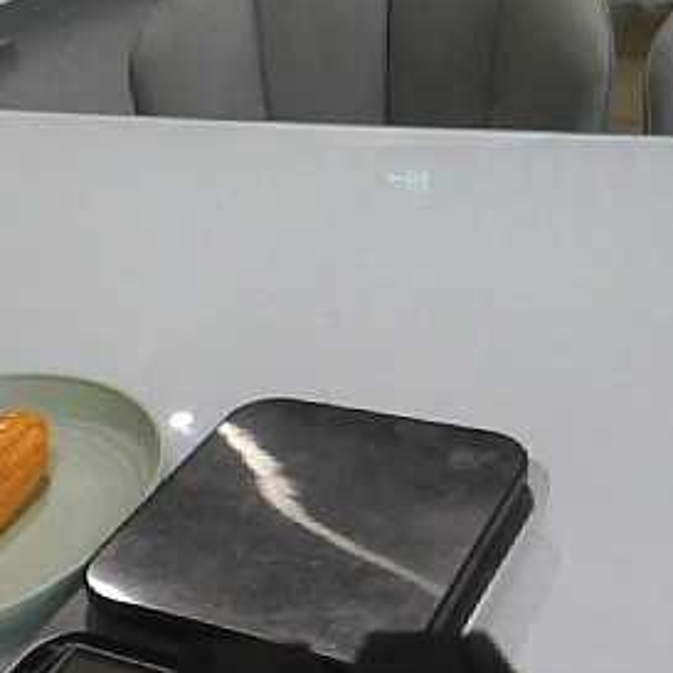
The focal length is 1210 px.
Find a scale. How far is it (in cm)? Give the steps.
Location: (319, 526)
Edges: (16, 659), (521, 447)
Size in pixels = √((521 − 16)² + (659 − 447)²) = 548 px
True size ≈ 20.6 cm
Distance from the camera = focal length × true size / size in pixels = 1210 × 20.6 / 548 = 45.5 cm
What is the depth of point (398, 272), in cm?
72.4
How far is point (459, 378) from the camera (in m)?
0.61
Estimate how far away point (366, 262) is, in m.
0.74
